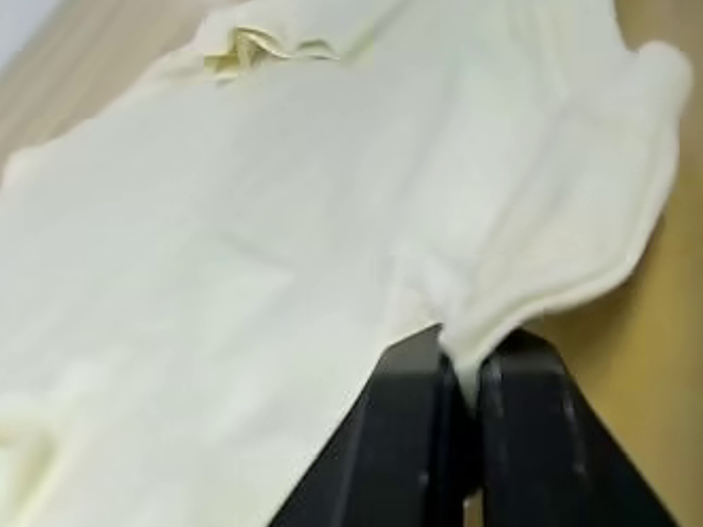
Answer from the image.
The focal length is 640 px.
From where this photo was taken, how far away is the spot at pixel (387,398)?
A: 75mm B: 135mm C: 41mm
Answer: A
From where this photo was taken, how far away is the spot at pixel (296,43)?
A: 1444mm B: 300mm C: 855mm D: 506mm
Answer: B
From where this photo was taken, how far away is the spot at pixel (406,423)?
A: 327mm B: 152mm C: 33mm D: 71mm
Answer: D
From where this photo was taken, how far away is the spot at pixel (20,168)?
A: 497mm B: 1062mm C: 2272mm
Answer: A
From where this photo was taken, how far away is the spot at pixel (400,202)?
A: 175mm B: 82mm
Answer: A
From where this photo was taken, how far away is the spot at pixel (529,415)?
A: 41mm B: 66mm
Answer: B
